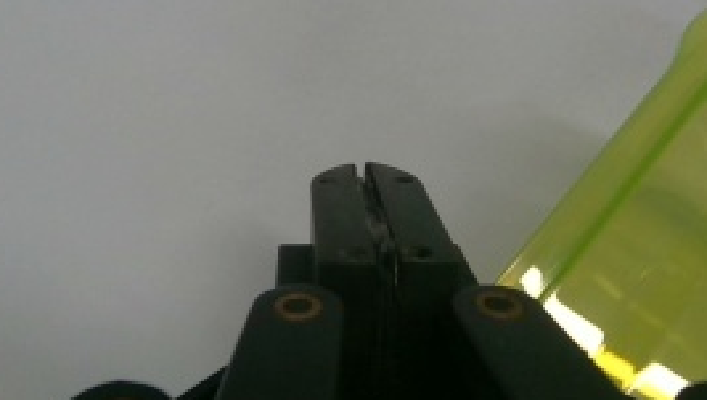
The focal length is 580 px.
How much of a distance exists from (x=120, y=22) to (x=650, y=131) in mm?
152

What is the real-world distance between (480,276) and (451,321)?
76 mm

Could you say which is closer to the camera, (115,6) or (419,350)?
(419,350)

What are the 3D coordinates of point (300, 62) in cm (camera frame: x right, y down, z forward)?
(-1.5, -4.0, 16.3)

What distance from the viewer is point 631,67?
164 mm

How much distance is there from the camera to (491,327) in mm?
68

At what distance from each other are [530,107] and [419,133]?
3.1 centimetres

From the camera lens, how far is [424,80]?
162 millimetres

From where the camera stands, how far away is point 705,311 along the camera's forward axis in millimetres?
136

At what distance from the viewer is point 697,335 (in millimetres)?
134

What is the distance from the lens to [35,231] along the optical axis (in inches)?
5.87

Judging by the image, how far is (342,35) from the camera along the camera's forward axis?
0.543ft

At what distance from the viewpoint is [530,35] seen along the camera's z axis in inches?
6.55

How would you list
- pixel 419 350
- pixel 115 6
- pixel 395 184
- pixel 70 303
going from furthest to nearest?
pixel 115 6, pixel 70 303, pixel 395 184, pixel 419 350

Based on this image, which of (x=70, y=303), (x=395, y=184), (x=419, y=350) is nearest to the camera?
(x=419, y=350)

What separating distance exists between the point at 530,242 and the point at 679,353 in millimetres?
39

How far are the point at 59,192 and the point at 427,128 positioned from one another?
4.02 inches

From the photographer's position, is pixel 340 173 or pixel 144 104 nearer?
pixel 340 173

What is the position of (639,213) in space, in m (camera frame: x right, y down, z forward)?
(0.071, 0.003, 0.148)

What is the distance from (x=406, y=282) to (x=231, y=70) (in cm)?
10.6

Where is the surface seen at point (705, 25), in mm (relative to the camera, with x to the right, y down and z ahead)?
(100, -50, 168)

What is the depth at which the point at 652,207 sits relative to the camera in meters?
0.148

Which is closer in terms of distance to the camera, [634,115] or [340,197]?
[340,197]
